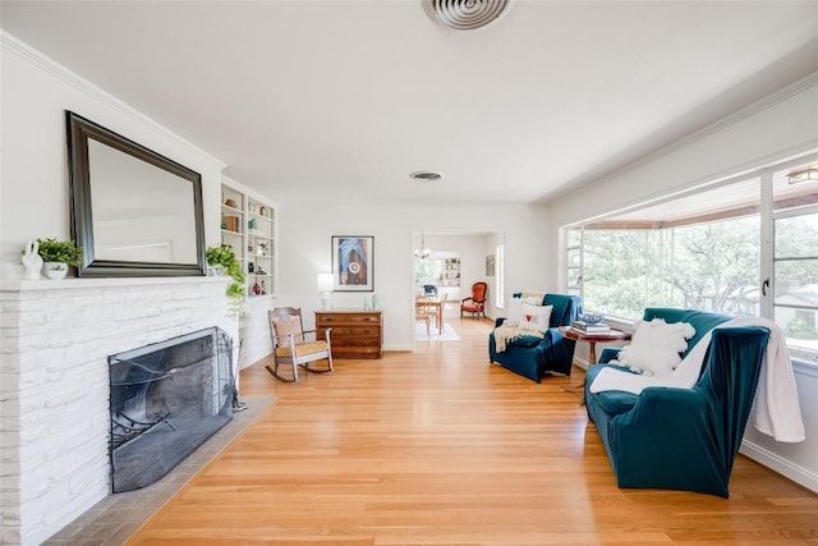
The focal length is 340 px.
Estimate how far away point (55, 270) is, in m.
1.687
